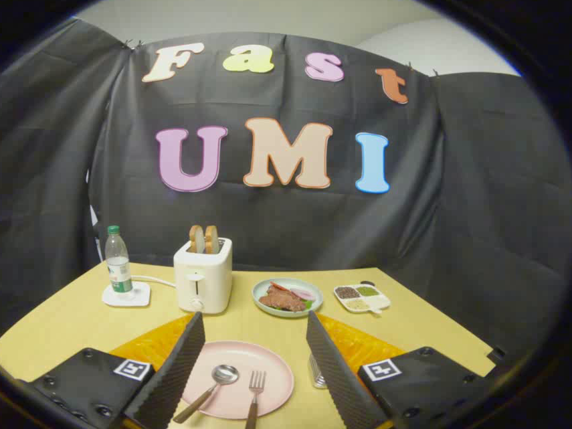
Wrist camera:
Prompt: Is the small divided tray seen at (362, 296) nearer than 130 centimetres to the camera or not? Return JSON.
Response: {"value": true}

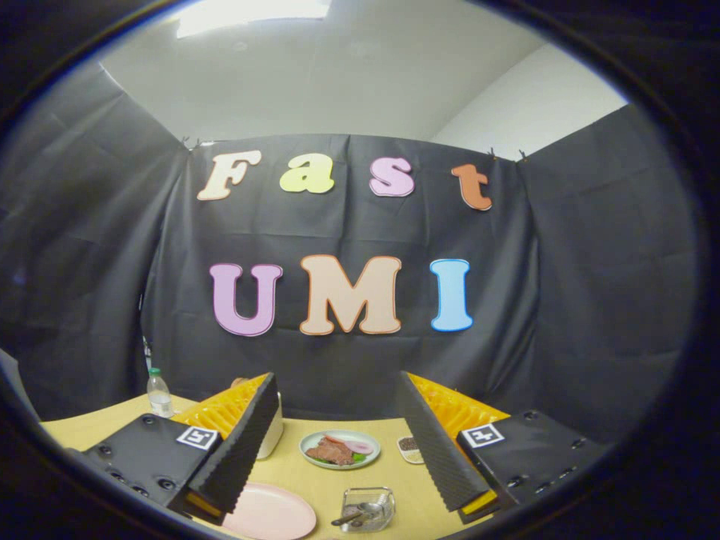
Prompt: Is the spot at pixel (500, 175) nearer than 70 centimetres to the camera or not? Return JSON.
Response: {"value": false}

